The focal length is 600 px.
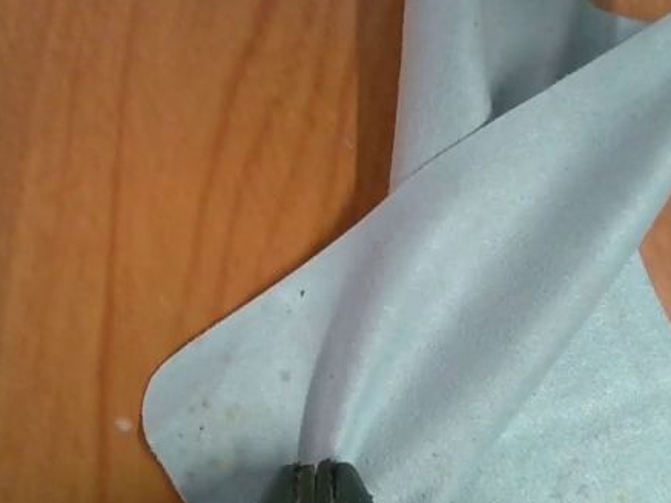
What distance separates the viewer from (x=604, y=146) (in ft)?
0.358

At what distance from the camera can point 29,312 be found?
0.320 ft

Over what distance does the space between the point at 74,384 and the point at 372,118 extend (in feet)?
0.234

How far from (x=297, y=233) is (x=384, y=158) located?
0.022 metres

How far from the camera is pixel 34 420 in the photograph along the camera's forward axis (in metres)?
0.094

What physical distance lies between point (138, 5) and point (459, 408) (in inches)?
3.71

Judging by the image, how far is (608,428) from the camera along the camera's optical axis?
0.345 feet

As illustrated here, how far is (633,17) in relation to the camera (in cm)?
12.9

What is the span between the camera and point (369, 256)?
4.11 inches

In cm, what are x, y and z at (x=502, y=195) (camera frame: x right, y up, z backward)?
(2.9, 1.0, -10.7)

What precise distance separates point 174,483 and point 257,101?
0.069 m

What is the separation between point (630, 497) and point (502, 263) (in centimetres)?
4.6

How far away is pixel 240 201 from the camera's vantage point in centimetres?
10.8

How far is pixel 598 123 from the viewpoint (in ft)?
0.360

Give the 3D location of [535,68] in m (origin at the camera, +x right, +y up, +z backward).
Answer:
(0.038, 0.035, -0.118)

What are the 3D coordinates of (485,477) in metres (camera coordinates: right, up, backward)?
(0.025, -0.038, -0.099)

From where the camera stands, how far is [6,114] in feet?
0.346

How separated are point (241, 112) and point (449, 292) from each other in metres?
0.050
